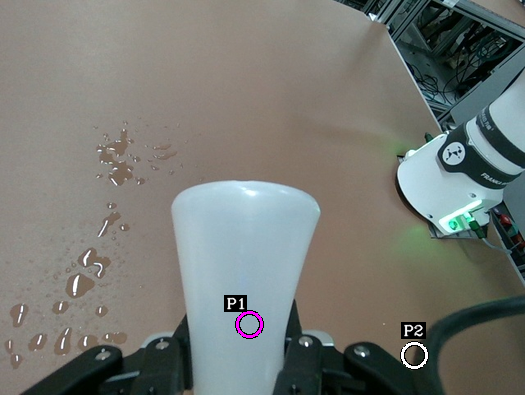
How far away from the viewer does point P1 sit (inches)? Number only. 4.8
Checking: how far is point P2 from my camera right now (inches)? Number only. 5.3
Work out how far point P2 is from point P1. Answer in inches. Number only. 2.9
